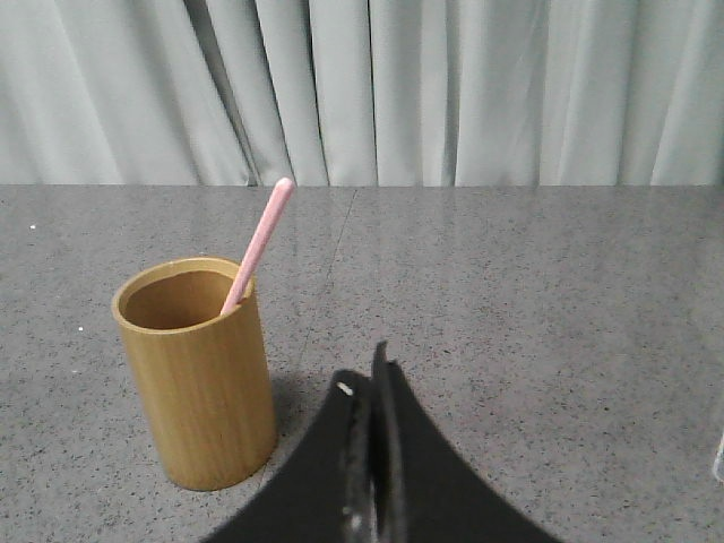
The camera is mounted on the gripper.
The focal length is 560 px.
Now find how far the chopstick at pixel <258, 240> is from pixel <57, 154>.
=> 69.2 centimeters
depth from camera for the chopstick at pixel <258, 240>
=> 29.0 centimeters
Which sits closer to the camera, pixel <376, 470> or pixel <57, 154>, in this frame?
=> pixel <376, 470>
Please compute the straight-line distance between pixel <376, 470> and pixel <645, 483>.
=> 32.7 centimeters
